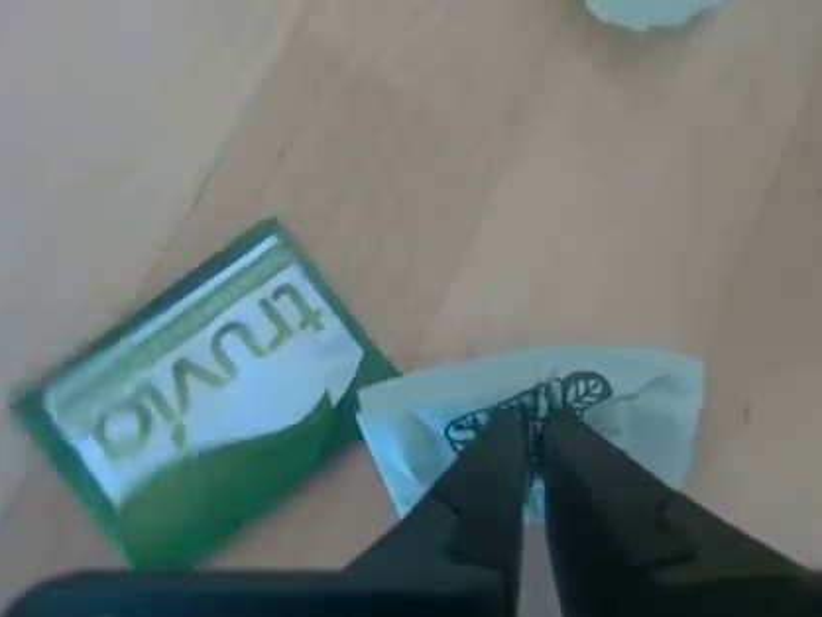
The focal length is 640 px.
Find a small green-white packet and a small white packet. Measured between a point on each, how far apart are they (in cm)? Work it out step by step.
Small green-white packet: at (193, 415), depth ≈ 10.4 cm
Small white packet: at (630, 390), depth ≈ 11.1 cm
Difference in the image plane ≈ 7.3 cm
Depth difference = 11.1 - 10.4 = 0.7 cm
Total distance = √(difference in the image plane² + depth difference²) = √(7.3² + 0.7²) = 7.3 cm
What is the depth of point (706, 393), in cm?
11.5
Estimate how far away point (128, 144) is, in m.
0.11
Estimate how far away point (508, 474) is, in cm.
8.1
